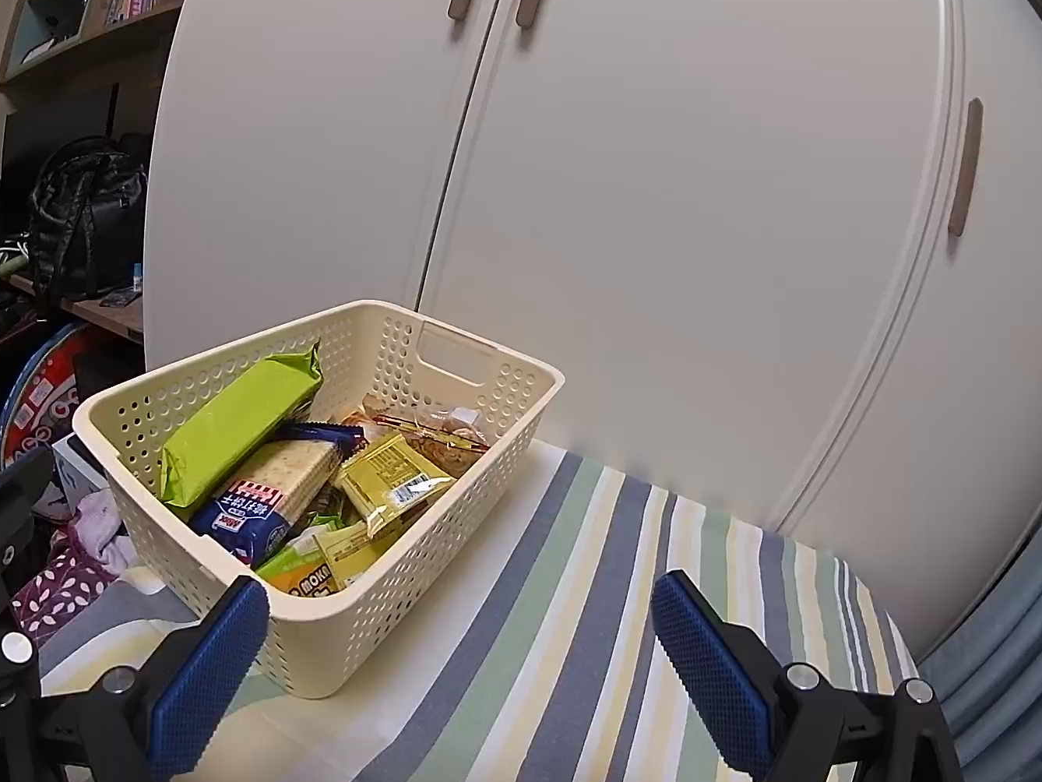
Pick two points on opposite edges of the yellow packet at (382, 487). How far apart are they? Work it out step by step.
Real span ≈ 4.7 cm
Edges: (356, 510), (421, 455)
Apparent span = √((421 − 356)² + (510 − 455)²) = 85 px
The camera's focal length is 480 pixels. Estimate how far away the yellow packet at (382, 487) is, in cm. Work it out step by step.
Depth = focal length × real span / apparent span = 480 × 4.7 / 85 = 26.5 cm
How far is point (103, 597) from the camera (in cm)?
18.5
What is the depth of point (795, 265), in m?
0.317
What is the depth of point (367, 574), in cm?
16.1
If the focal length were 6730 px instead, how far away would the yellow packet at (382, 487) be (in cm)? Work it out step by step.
Depth = focal length × real span / apparent span = 6730 × 4.7 / 85 = 372.1 cm
